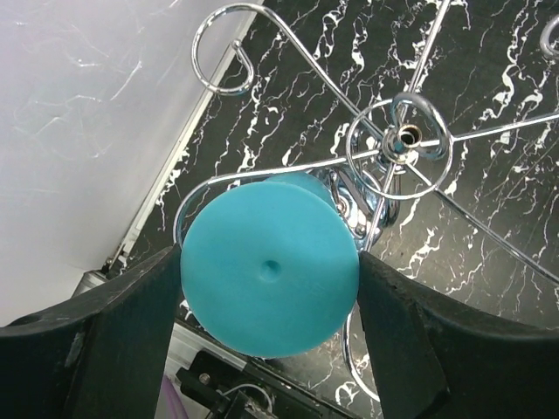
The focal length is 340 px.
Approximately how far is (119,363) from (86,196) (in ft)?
1.30

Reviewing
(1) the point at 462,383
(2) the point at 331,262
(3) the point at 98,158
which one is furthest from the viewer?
(3) the point at 98,158

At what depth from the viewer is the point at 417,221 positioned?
0.49 m

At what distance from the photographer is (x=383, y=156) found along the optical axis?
18.4cm

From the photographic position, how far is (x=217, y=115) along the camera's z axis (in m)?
0.53

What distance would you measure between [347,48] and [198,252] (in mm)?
483

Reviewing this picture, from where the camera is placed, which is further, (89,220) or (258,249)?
(89,220)

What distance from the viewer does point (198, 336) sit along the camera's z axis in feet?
1.64

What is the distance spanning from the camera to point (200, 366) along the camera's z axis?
1.622 feet

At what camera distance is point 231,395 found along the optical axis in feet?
1.27

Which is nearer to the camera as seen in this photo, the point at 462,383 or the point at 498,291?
the point at 462,383

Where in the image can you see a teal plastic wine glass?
(263,289)

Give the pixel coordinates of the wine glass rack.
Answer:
(406, 140)

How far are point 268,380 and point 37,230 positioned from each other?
352mm

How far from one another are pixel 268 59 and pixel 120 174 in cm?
28.0

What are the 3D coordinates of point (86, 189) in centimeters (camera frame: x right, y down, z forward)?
(-23.0, -2.7, 41.8)

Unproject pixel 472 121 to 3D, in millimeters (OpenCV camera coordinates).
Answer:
(291, -132, 495)

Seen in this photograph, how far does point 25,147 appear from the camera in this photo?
311 millimetres

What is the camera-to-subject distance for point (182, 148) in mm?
526
